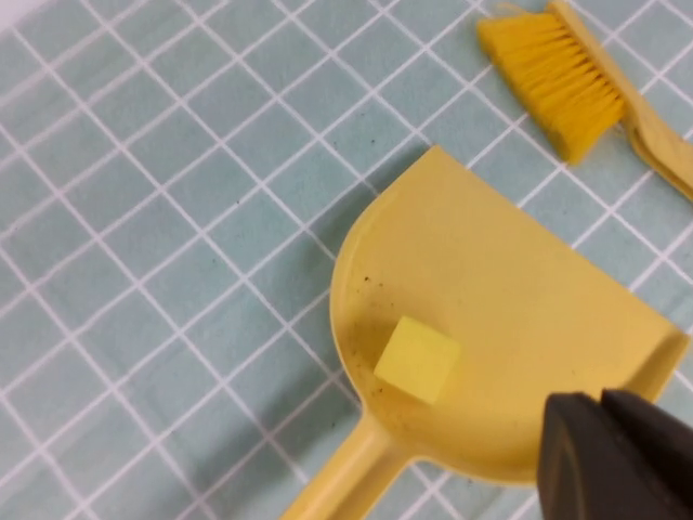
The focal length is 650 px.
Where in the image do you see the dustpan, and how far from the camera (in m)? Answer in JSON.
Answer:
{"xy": [509, 282], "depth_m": 0.393}

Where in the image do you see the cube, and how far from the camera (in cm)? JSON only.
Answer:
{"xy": [417, 361], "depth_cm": 36.4}

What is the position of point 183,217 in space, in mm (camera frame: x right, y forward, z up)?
(-102, 420, 33)

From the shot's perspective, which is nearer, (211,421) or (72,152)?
(211,421)

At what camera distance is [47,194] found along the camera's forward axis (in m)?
0.43

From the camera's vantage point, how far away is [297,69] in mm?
451

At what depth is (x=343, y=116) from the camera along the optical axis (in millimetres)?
438

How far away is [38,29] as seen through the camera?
46.7 centimetres

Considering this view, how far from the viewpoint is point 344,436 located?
0.37 m

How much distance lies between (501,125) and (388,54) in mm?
92

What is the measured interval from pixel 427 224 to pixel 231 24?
20.4cm

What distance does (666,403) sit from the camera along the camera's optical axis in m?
0.37

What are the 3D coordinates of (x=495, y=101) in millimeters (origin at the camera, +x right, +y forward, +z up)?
(101, 435, 111)

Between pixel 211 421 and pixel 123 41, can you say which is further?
pixel 123 41

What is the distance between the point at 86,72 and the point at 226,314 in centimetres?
20.4

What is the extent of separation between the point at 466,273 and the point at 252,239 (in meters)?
0.13

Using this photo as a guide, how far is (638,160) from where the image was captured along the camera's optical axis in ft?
1.36

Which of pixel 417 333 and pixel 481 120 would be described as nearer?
pixel 417 333

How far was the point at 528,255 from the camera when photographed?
39.9 centimetres
